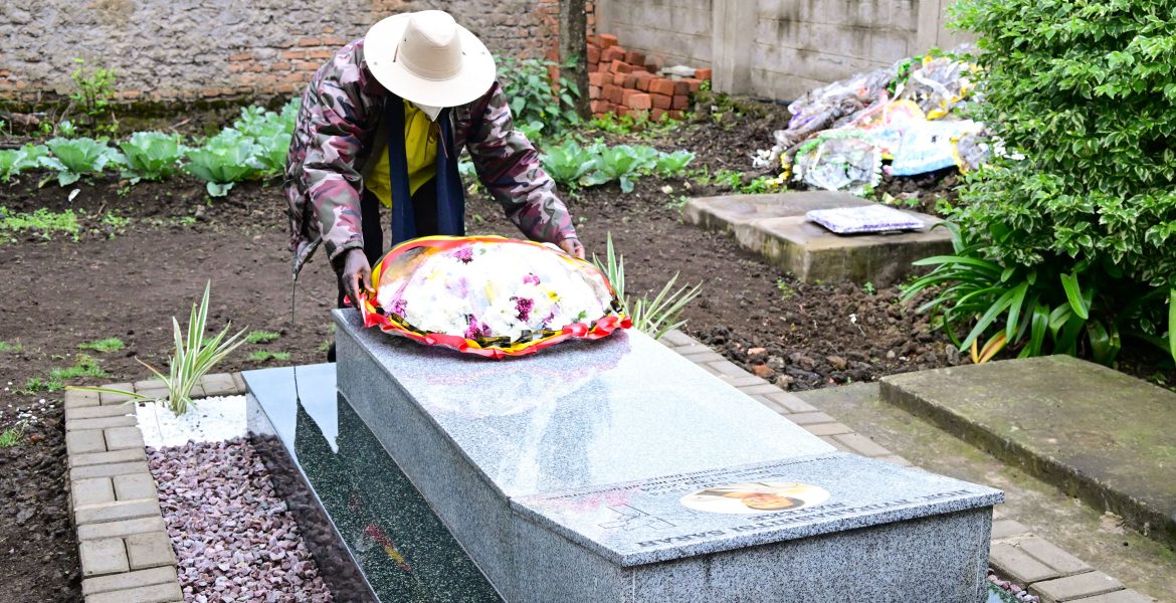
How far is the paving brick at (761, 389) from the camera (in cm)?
467.2
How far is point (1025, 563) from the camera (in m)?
3.238
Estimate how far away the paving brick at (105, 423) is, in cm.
435.2
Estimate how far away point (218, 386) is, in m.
4.760
